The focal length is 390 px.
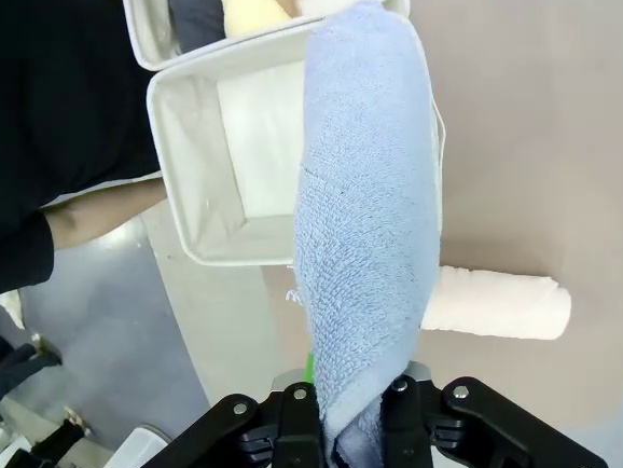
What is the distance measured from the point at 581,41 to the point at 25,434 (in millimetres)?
6587

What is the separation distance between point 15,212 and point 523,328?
62.8 centimetres

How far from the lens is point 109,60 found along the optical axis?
446 mm

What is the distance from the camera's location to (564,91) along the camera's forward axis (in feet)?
1.22

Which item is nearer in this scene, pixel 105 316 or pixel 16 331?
pixel 105 316

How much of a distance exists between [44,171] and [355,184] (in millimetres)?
448

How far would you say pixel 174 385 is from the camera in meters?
2.18

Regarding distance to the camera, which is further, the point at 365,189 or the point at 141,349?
the point at 141,349

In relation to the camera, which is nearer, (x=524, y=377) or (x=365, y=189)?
(x=365, y=189)

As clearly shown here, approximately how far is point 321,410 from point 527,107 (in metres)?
0.43

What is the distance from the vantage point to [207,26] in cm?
40.1

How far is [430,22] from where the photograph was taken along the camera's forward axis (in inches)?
15.44

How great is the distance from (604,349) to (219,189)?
24.11 inches

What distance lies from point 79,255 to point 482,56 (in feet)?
7.55

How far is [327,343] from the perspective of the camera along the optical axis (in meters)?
0.11

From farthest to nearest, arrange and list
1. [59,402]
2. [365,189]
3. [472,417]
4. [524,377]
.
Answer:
[59,402] → [524,377] → [365,189] → [472,417]

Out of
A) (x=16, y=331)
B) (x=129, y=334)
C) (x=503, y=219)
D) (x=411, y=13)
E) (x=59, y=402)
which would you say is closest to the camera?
(x=411, y=13)

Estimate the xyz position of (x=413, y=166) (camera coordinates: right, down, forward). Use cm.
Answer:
(3.4, -2.3, 12.7)

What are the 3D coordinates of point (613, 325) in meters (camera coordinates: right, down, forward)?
(0.448, 0.134, 0.444)

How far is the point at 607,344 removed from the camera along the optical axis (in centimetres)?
45.5

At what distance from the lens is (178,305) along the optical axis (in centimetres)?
187.7

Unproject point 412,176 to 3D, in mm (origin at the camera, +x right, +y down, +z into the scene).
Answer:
(33, -19, 126)

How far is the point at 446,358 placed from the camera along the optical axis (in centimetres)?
54.4
